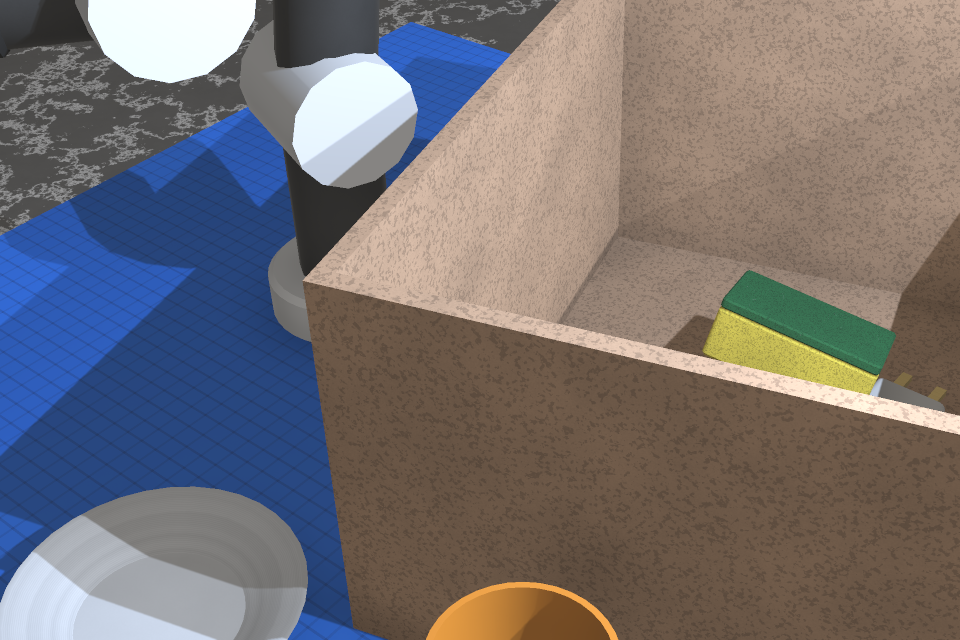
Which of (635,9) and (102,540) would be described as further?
(635,9)

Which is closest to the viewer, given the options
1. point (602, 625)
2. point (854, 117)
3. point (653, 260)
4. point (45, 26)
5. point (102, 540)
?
point (602, 625)

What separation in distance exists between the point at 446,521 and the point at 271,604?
13.4 centimetres

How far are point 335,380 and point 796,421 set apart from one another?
0.662 ft

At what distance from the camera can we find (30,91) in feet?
8.45

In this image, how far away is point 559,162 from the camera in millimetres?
794

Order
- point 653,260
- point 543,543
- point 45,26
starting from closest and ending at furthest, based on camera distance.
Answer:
1. point 543,543
2. point 45,26
3. point 653,260

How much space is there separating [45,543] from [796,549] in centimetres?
40.6

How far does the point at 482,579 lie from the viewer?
0.61 metres

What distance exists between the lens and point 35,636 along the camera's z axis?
26.25 inches

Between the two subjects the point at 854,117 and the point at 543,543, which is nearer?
the point at 543,543

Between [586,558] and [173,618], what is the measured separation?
23.9 centimetres

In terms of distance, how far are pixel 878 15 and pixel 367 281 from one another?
16.04 inches

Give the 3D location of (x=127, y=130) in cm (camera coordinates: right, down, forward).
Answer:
(-65.2, -35.1, 243.2)

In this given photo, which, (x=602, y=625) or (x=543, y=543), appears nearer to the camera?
(x=602, y=625)

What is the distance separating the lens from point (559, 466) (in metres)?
0.55

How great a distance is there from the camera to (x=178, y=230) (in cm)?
99.1

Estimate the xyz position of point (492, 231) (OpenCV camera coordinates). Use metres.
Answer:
(0.007, -0.048, 0.713)

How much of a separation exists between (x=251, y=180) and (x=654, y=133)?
1.105 ft

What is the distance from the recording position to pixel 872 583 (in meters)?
0.51

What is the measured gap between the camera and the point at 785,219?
89.0 cm

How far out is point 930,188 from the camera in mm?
834

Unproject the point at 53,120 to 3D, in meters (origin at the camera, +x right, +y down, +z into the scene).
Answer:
(-0.803, -0.376, 2.475)
